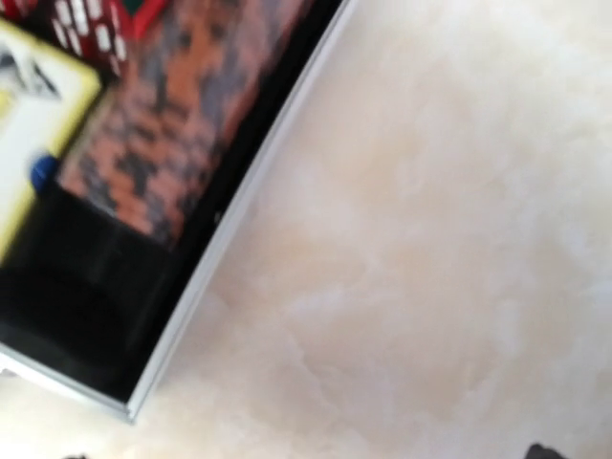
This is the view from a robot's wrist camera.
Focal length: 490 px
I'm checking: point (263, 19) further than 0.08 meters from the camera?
Yes.
